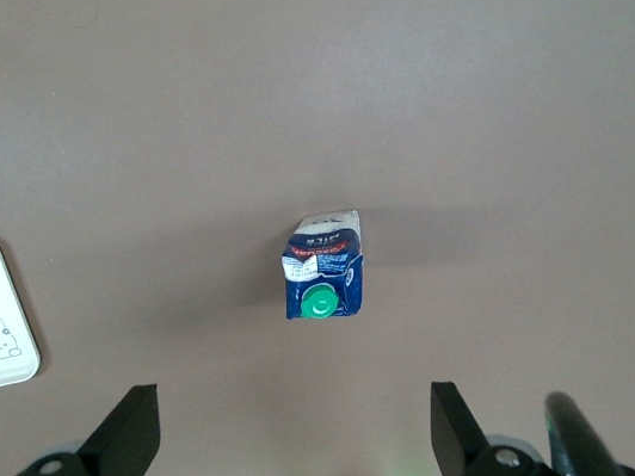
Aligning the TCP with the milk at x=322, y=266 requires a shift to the right.
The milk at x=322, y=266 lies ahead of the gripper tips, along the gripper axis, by 10.1 in.
